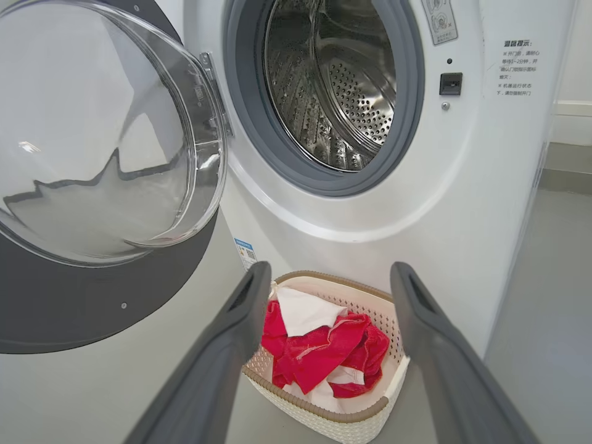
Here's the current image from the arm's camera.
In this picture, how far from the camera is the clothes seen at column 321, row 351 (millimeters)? 481
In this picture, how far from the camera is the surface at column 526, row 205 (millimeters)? 311
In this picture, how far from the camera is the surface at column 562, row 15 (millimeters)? 227
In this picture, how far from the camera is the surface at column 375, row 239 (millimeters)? 466
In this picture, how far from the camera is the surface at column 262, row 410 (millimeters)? 523
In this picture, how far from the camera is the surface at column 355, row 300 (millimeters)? 554
